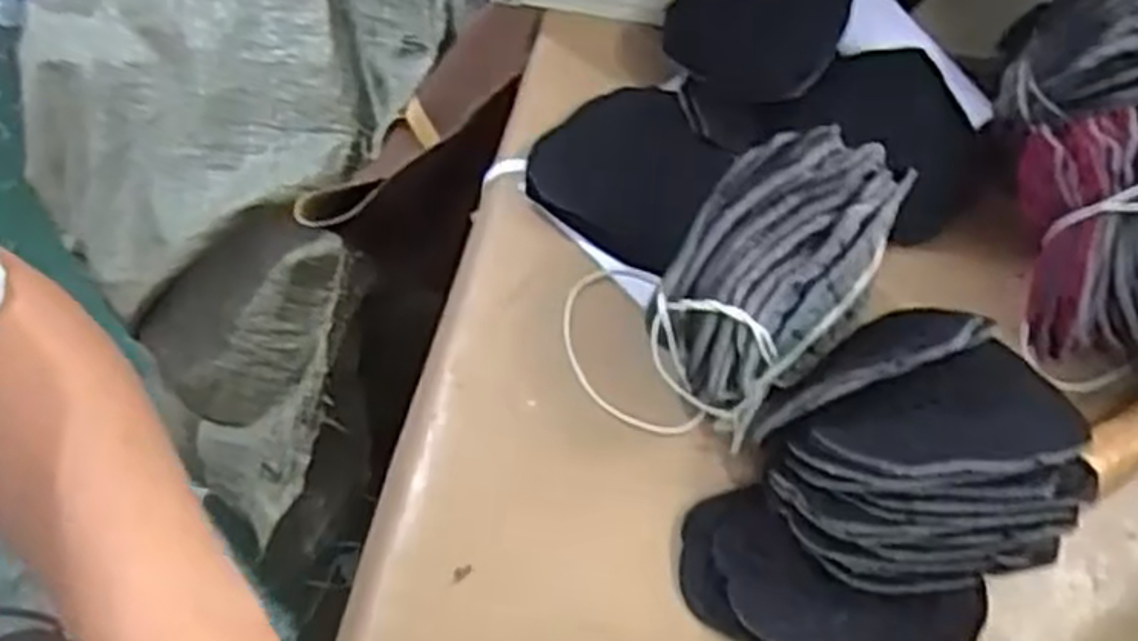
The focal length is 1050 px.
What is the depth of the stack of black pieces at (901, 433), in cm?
42.6
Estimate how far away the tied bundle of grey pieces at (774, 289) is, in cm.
45.9
